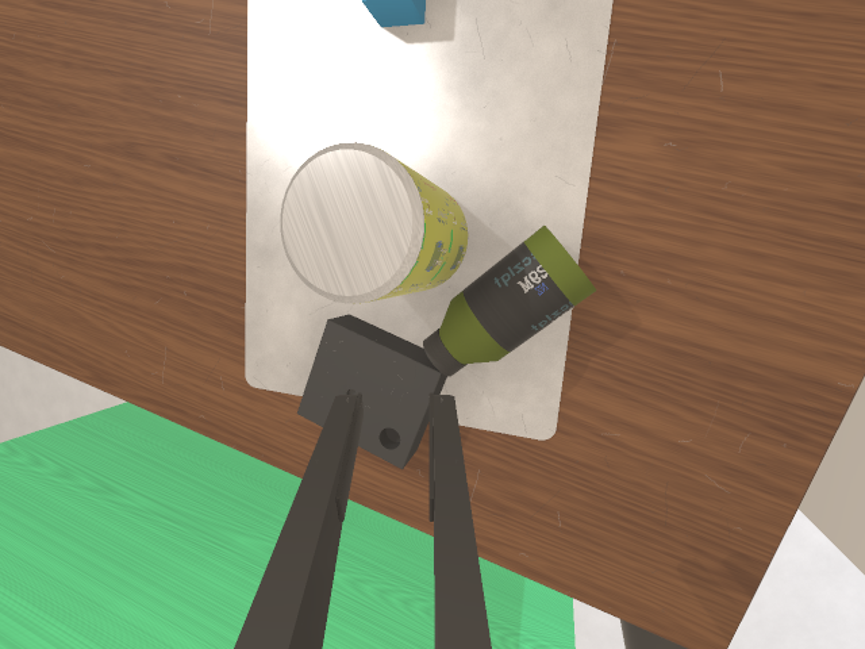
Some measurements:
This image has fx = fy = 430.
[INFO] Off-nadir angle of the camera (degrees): 18
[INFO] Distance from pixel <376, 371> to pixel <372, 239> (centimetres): 12
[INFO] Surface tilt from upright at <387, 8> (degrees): 0
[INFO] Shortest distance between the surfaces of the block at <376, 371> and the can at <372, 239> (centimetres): 3
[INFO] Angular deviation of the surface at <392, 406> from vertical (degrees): 90
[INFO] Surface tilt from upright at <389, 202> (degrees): 90
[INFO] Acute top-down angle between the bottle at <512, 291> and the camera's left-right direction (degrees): 39
